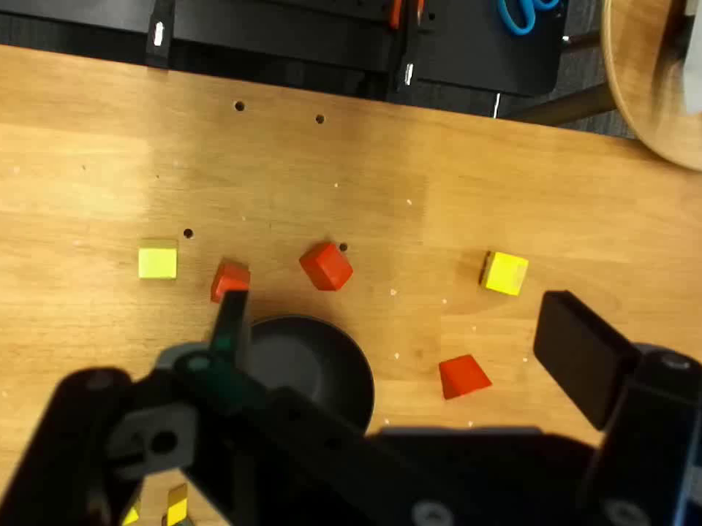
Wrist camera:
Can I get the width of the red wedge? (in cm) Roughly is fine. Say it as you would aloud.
five centimetres

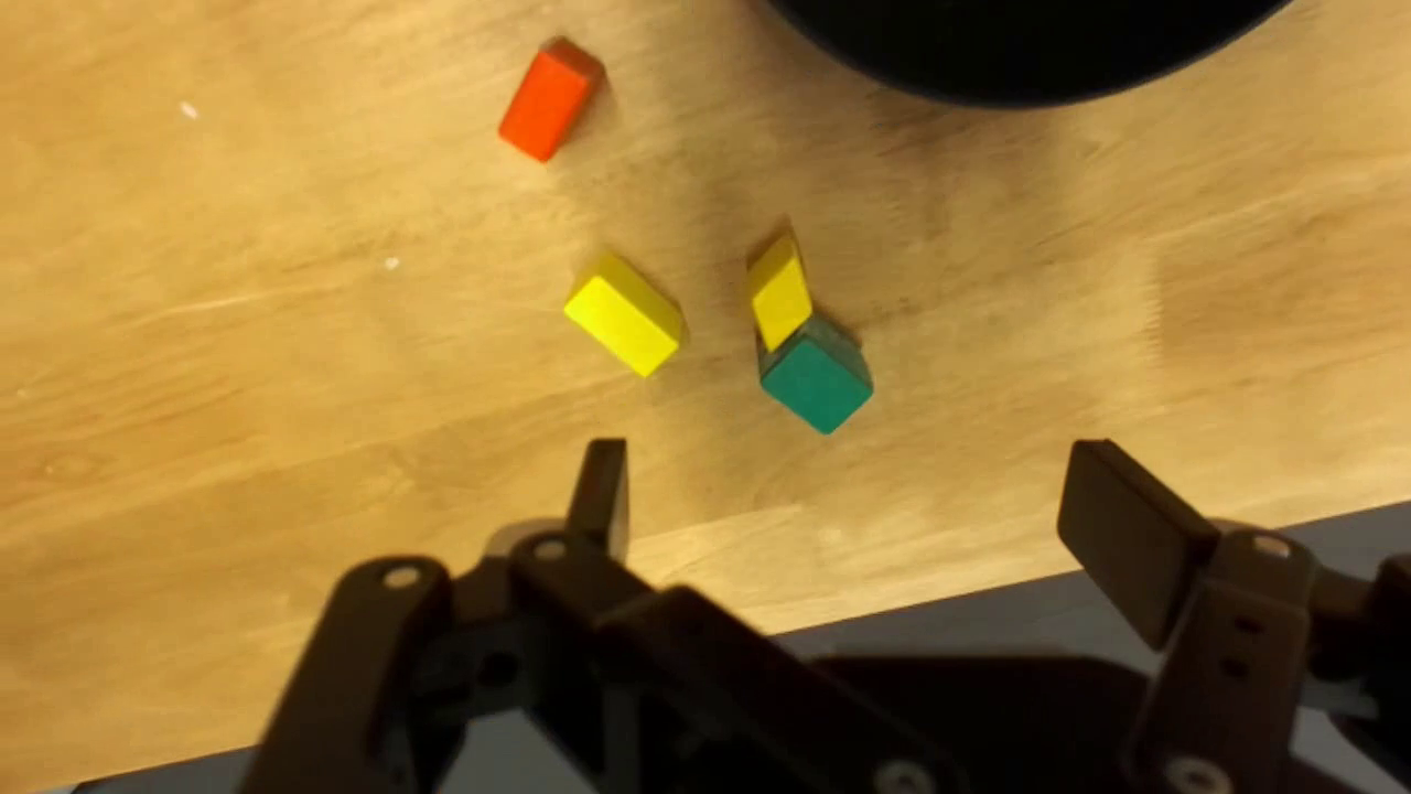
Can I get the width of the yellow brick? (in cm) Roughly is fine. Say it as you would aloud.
four centimetres

